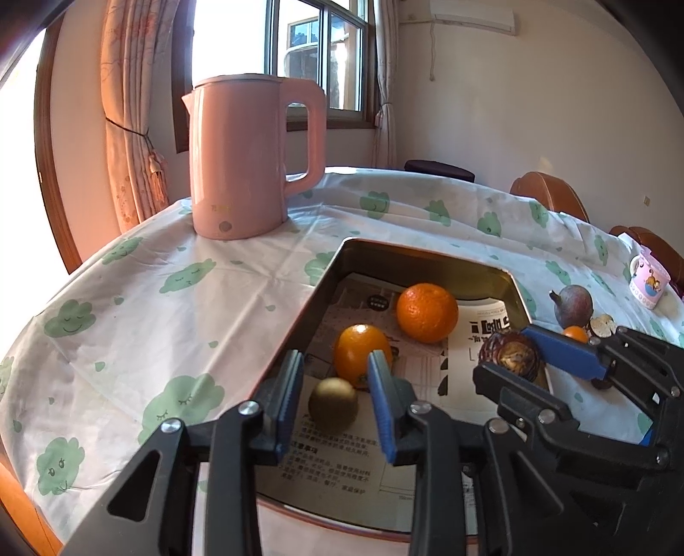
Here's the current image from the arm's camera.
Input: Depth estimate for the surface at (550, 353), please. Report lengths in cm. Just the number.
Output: 10.2
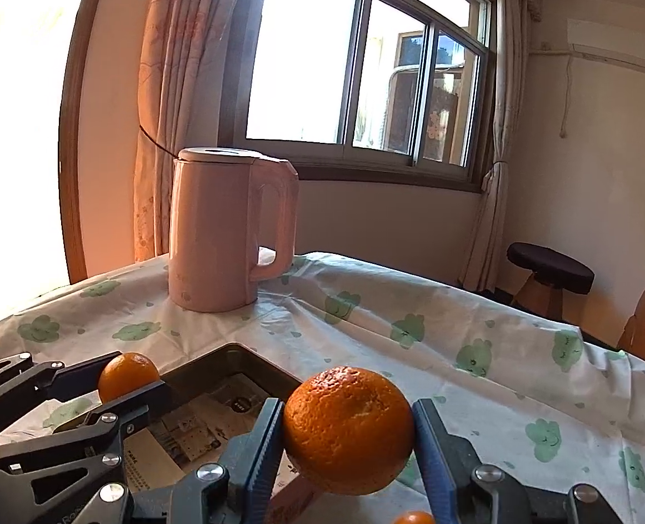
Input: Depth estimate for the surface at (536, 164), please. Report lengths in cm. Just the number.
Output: 206.0
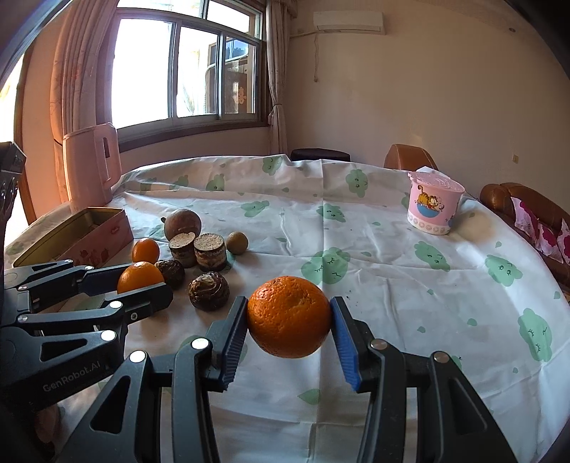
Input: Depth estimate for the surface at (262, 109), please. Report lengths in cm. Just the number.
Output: 203.5
